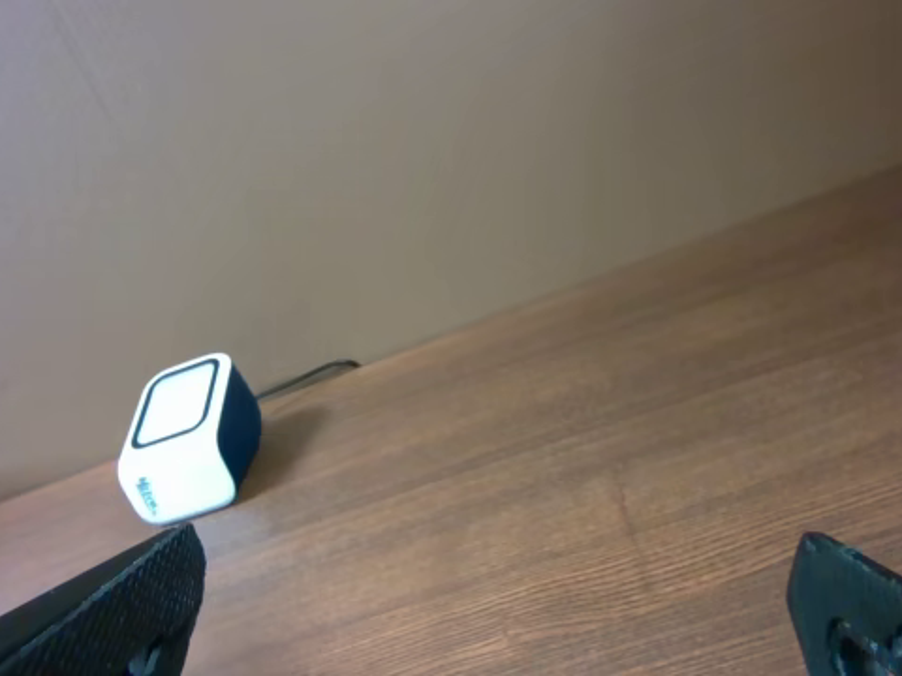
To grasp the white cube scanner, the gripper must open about 0.101 metres.
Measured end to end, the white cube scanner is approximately 0.146 metres.
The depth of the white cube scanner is 0.468 metres.
